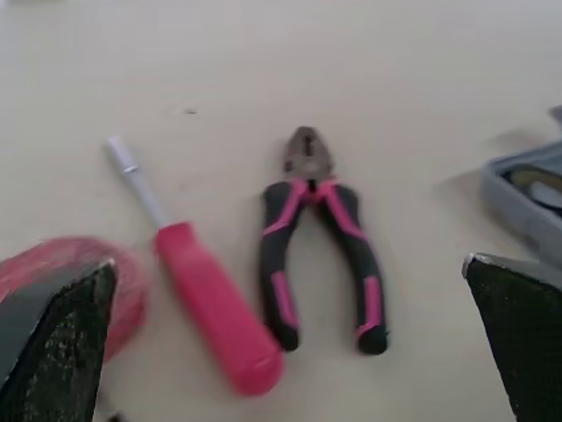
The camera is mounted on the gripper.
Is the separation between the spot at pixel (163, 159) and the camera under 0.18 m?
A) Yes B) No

B)

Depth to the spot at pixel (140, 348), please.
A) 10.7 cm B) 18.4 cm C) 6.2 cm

B)

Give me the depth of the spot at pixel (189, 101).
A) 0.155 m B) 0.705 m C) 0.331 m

C)

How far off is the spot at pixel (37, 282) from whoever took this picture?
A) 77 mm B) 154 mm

A)

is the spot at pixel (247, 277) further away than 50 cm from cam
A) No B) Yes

A)

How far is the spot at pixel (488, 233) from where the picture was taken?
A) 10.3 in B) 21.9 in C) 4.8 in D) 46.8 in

A)

